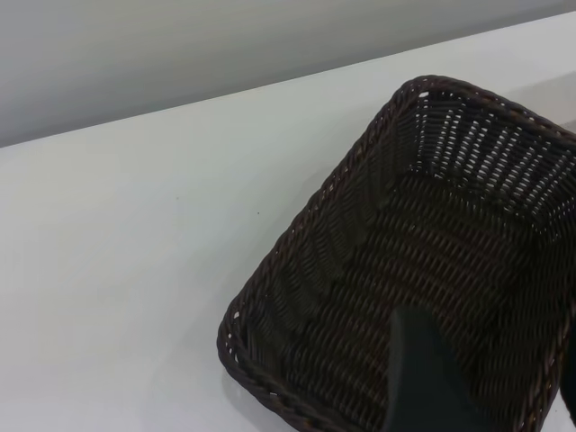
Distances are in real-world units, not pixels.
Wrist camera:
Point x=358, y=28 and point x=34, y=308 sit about 52.0 cm from each other.
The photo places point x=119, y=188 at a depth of 59.6 cm.
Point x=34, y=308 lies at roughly 52.8 cm from the camera.
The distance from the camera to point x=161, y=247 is 55.9 cm.
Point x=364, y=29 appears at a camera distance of 74.3 cm.
